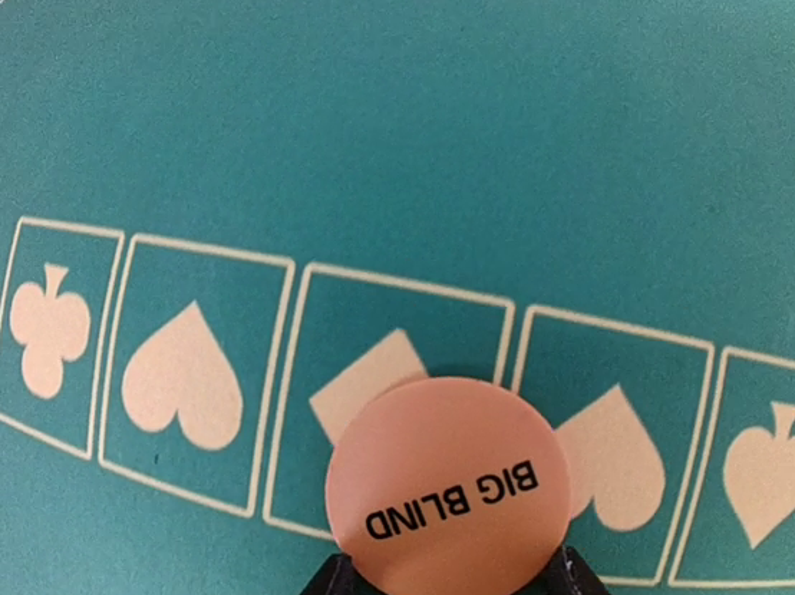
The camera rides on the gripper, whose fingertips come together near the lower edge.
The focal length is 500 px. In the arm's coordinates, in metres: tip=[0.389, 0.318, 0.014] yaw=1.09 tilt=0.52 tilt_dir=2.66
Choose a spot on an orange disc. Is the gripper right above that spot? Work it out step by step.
Orange disc: pixel (448, 488)
Where the gripper would land: (452, 575)
Error right in the picture: about -0.001 m
Error up in the picture: about 0.021 m
Picture right, in the arm's axes = (cos(yaw), sin(yaw)) = (cos(1.09), sin(1.09)) = (0.462, 0.887)
Picture up, in the arm's axes = (-sin(yaw), cos(yaw)) = (-0.887, 0.462)
Move = error right * picture right + error up * picture up = -0.001 * (0.462, 0.887) + 0.021 * (-0.887, 0.462) = (-0.019, 0.009) m
Target = tip + move = (0.389, 0.318) + (-0.019, 0.009) = (0.370, 0.327) m
Distance to move = sqrt((-0.019)^2 + 0.009^2) = 0.021 m
Lined up (within 0.02 m)? 0.021 >= 0.02, so no
